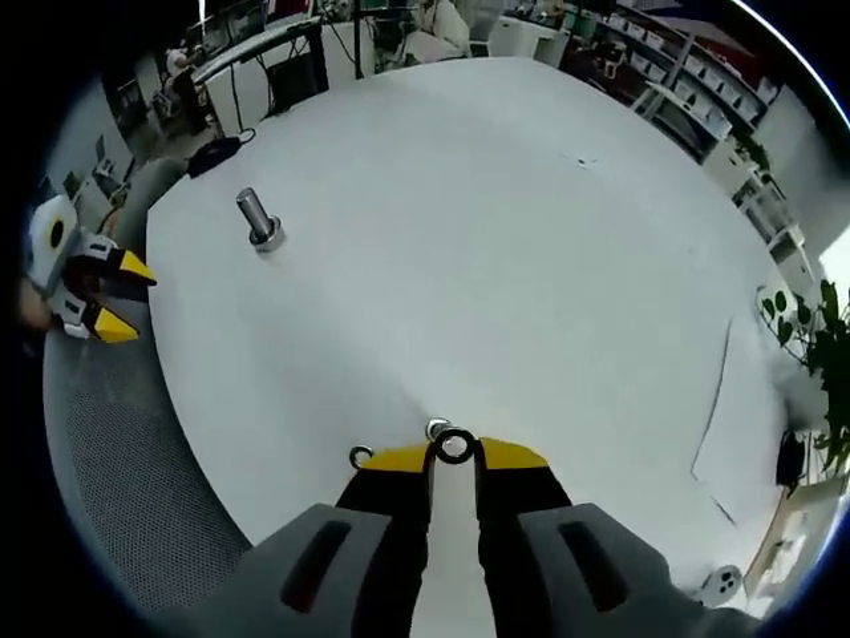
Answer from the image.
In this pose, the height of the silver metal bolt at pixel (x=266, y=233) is 0.068 metres.
